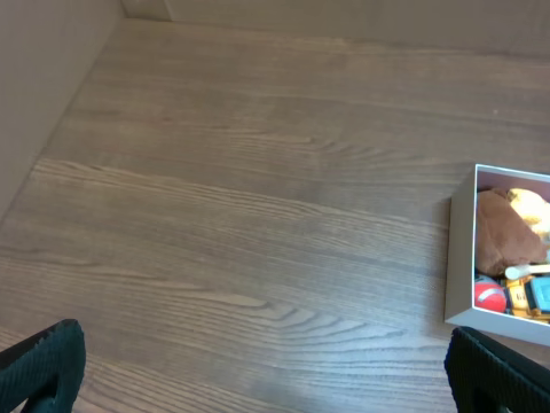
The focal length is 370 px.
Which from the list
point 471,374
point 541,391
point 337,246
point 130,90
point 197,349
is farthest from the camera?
point 130,90

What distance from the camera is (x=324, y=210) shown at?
570 millimetres

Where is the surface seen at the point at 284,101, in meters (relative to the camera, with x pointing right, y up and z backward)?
(0.017, 0.188, -0.669)

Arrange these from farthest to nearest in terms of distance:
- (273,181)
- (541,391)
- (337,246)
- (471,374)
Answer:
(273,181) → (337,246) → (471,374) → (541,391)

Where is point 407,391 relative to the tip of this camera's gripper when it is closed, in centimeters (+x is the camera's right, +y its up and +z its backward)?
(16.5, -19.3, -36.1)

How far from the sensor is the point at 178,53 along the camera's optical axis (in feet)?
2.43

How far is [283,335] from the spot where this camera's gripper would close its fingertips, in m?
0.42

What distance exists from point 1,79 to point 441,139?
691mm

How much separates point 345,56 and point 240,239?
41.1cm

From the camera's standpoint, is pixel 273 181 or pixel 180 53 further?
pixel 180 53

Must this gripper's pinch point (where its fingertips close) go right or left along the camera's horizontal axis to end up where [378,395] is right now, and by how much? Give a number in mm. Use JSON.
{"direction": "right", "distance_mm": 130}

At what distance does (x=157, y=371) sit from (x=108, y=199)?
28.2 centimetres

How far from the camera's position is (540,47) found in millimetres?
664

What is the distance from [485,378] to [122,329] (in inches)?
20.31

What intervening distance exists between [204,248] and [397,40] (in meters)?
0.53

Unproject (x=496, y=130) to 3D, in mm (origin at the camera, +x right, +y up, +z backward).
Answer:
(366, 126, -616)

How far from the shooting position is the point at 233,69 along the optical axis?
0.71 metres

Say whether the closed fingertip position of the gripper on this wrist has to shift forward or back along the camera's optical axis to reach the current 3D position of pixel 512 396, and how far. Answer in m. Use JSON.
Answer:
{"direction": "back", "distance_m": 0.023}

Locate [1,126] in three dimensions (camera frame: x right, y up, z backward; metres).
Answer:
(-0.420, 0.122, -0.560)

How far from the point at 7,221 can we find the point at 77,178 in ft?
0.42

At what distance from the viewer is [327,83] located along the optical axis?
2.239 ft

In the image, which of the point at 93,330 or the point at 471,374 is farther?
the point at 93,330

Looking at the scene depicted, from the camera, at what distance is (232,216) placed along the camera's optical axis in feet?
1.89

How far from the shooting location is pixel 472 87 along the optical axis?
658mm

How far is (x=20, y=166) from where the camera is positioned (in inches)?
23.99

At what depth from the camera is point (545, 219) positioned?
0.48 m

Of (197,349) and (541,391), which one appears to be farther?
(197,349)
